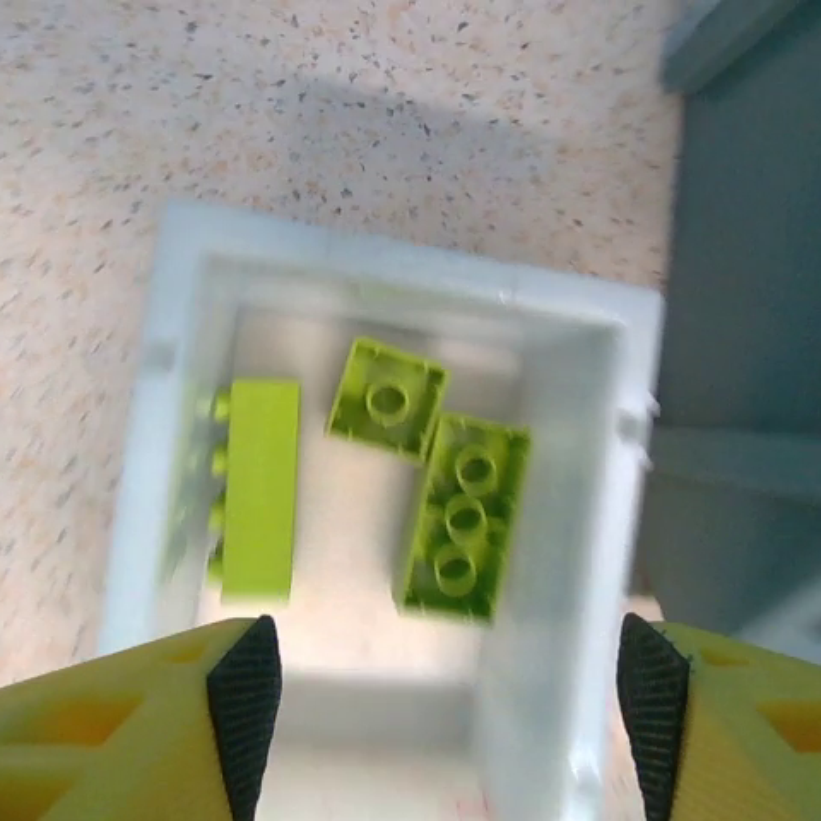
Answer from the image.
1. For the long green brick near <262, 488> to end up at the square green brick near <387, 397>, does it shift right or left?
right
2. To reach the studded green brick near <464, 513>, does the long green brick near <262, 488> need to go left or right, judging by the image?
right
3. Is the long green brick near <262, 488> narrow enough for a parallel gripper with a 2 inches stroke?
yep
